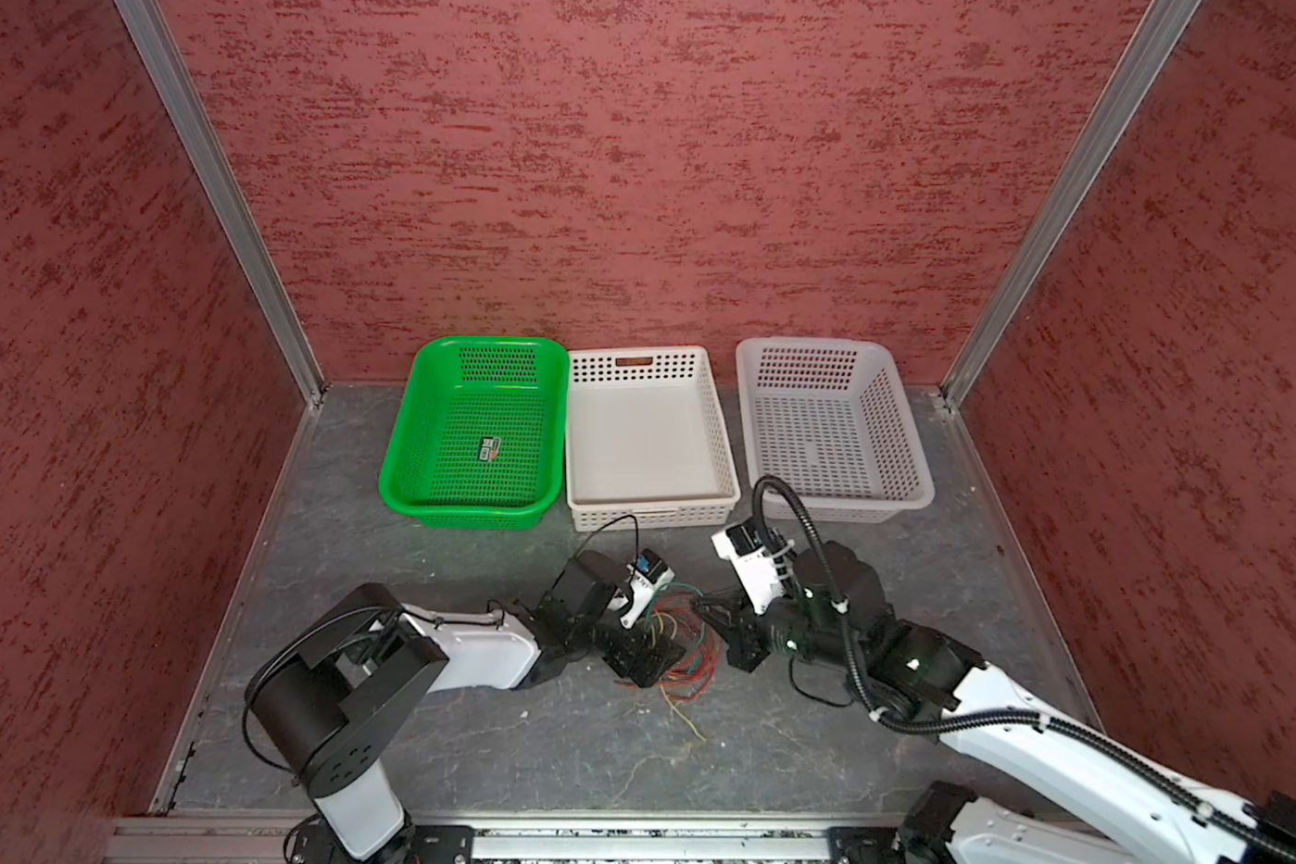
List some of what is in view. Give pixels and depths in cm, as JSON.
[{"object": "green plastic basket", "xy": [477, 440], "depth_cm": 116.4}]
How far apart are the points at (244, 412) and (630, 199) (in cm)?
68.0
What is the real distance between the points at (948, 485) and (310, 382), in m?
1.142
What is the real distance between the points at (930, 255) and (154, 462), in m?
1.152
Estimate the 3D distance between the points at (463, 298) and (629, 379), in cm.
32.8
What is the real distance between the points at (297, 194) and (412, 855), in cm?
89.6
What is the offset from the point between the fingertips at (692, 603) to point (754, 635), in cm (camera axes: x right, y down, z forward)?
5.2, 1.3, -8.9
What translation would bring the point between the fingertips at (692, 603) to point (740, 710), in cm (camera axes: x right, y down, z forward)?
7.6, 16.3, 10.2
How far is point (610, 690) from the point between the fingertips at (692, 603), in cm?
20.8
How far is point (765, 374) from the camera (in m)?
1.218
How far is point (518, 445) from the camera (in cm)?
114.9
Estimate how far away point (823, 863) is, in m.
0.763
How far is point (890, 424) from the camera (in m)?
1.104
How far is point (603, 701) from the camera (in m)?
0.876
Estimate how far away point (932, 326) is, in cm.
118.9
